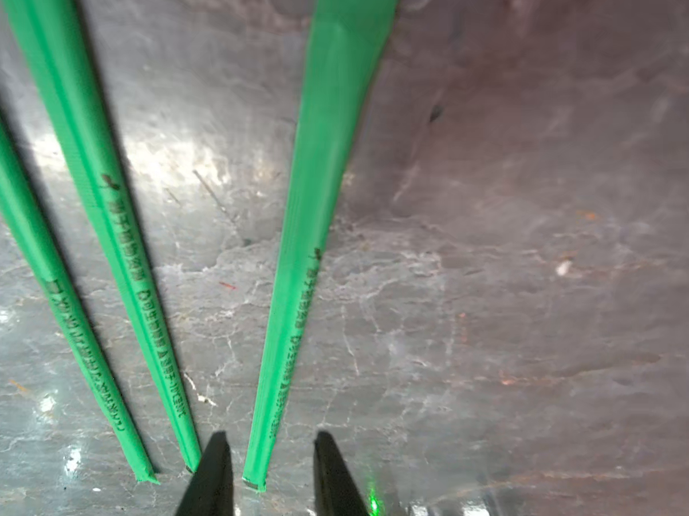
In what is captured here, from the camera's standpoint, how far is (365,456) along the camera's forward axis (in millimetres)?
219

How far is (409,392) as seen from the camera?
17.6 centimetres

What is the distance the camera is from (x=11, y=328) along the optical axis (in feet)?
0.38

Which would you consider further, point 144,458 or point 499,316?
point 144,458

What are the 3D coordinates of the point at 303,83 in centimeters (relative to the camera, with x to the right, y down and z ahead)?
(-0.9, -3.4, 8.0)

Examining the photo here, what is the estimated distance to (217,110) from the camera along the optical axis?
8.0 cm

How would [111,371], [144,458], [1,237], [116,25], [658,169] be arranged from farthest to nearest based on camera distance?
1. [144,458]
2. [111,371]
3. [658,169]
4. [1,237]
5. [116,25]

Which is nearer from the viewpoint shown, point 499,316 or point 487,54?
point 487,54

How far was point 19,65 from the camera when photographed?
0.215ft

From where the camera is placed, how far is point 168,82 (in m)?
0.07

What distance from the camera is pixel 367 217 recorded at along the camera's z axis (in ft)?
0.35

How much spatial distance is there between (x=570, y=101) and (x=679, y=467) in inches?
10.80

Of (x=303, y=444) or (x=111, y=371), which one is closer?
(x=111, y=371)

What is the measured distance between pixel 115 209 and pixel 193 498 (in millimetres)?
62

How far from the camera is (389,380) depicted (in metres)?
0.17

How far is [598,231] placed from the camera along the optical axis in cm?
12.5

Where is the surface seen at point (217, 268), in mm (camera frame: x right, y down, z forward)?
(-38, 3, 111)

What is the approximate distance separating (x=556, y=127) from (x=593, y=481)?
0.862 ft

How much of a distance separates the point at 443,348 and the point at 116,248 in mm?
119

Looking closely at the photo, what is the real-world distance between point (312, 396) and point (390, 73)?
128 mm

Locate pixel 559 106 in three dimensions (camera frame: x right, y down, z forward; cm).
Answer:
(4.6, -3.2, 9.5)

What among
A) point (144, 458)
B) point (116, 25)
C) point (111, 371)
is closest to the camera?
point (116, 25)
